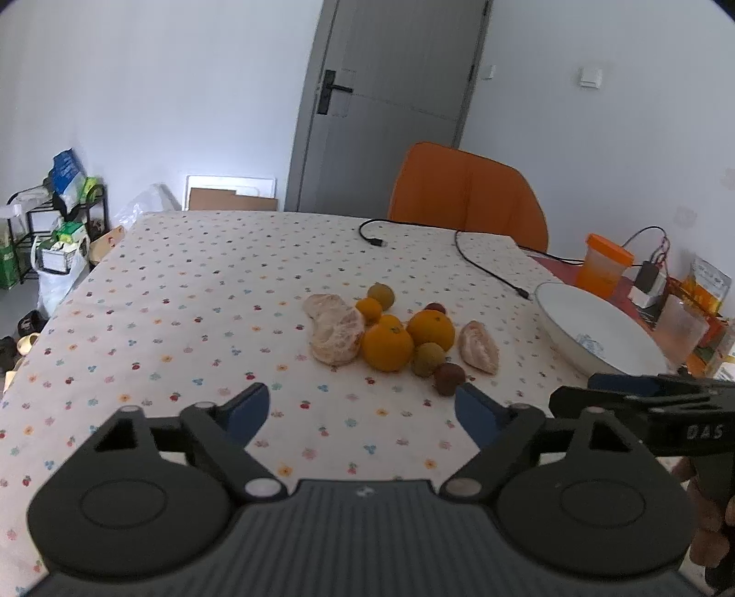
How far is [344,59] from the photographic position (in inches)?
50.95

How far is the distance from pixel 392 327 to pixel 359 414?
0.071m

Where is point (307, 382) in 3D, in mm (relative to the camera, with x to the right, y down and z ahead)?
(-40, 52, 233)

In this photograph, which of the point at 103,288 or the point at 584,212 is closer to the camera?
the point at 103,288

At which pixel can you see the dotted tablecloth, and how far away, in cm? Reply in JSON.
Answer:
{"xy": [193, 285], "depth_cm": 30.2}

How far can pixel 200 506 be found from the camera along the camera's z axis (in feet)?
0.163

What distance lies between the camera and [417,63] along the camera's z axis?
137.4 centimetres

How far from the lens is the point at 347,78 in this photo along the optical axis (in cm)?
135.3

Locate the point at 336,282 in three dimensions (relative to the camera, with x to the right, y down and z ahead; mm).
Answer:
(-30, -26, 359)

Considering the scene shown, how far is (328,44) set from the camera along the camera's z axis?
1.232 metres

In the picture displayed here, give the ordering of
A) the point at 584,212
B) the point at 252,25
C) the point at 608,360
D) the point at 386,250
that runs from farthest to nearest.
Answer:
the point at 252,25 → the point at 584,212 → the point at 386,250 → the point at 608,360

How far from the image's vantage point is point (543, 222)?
805 mm

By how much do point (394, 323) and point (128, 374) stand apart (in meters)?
0.212

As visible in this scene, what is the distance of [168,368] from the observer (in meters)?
0.209

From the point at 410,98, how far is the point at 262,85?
0.728m

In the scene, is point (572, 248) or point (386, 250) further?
point (572, 248)

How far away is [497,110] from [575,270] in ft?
3.643

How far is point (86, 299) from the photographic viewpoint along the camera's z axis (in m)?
0.242
